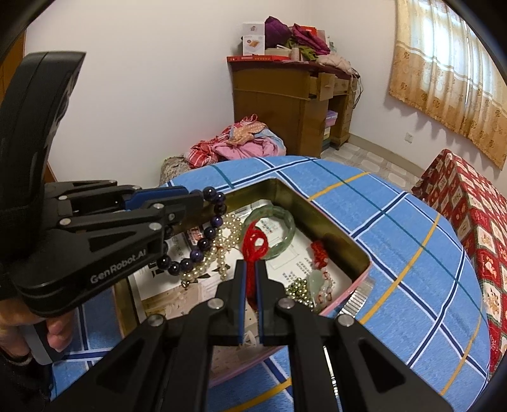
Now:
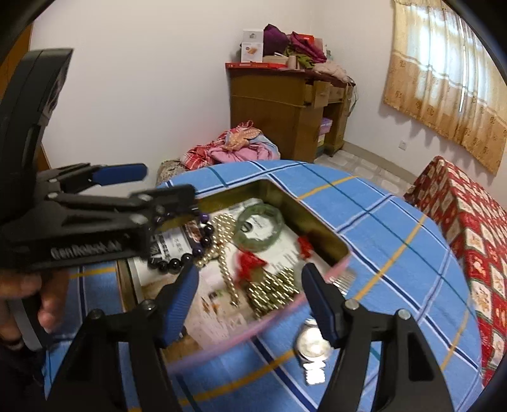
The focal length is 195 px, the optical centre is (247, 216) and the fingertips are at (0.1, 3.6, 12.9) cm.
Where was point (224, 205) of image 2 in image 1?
[230, 207]
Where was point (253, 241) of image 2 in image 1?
[262, 248]
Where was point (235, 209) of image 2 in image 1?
[242, 212]
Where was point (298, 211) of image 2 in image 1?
[310, 213]
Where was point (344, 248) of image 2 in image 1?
[363, 256]
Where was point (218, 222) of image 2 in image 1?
[223, 225]
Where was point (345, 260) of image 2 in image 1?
[366, 270]
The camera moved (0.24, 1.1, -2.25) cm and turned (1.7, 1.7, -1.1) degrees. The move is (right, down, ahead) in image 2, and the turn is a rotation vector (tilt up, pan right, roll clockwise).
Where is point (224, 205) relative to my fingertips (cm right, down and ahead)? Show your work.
In image 1: (230, 207)
Lens distortion: small
With the camera's turn undone = (230, 207) rotated by (-1.7, -1.7, 1.1) degrees = (224, 212)
Shift in y = 212 - 205 = 7 px, too small to triangulate
Depth ≈ 24.6 cm
Right of the camera = (x - centre x) × depth / focal length = (224 - 247) × 24.6 / 195 = -2.9 cm
Down from the camera = (y - centre y) × depth / focal length = (205 - 216) × 24.6 / 195 = -1.4 cm
From the fingertips = (right, down, depth) - fingertips = (-2.9, -1.4, 24.6) - (0.1, 3.6, 12.9) = (-3.0, -5.0, 11.7) cm
Is that point where the fingertips would close? no
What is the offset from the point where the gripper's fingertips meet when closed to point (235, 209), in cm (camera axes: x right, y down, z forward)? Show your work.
In image 1: (242, 212)
Lens distortion: small
With the camera's turn undone = (242, 212) rotated by (-1.7, -1.7, 1.1) degrees = (236, 218)
Shift in y = 218 - 209 = 9 px, too small to triangulate
Depth ≈ 25.6 cm
Right of the camera = (x - centre x) × depth / focal length = (235 - 247) × 25.6 / 195 = -1.6 cm
Down from the camera = (y - centre y) × depth / focal length = (209 - 216) × 25.6 / 195 = -0.9 cm
From the fingertips = (right, down, depth) - fingertips = (-1.6, -0.9, 25.6) - (0.1, 3.6, 12.9) = (-1.7, -4.5, 12.7) cm
Is that point where the fingertips would close? no
